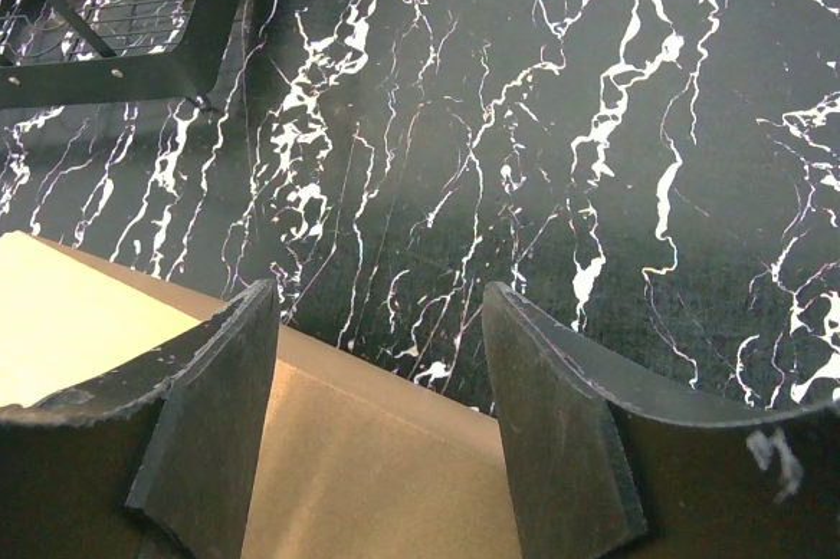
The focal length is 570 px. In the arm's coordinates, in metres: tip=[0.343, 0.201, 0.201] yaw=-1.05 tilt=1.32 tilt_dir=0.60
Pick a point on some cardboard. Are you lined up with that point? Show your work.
Cardboard: at (377, 469)
Where the gripper would land, going straight down: (489, 392)
Gap right in the image ≈ -0.002 m
Gap up in the image ≈ -0.042 m
Image right, in the arm's axes = (cos(yaw), sin(yaw)) = (cos(-1.05), sin(-1.05)) = (0.498, -0.867)
Image up, in the arm's axes = (-sin(yaw), cos(yaw)) = (0.867, 0.498)
Move = gap right · image right + gap up · image up = -0.002 · (0.498, -0.867) + (-0.042) · (0.867, 0.498) = (-0.037, -0.019) m
Goal = tip + move = (0.343, 0.201) + (-0.037, -0.019) = (0.306, 0.182) m
Distance to move = √((-0.037)² + (-0.019)²) = 0.042 m
Lined up (within 0.02 m)? 0.042 ≥ 0.02, so no
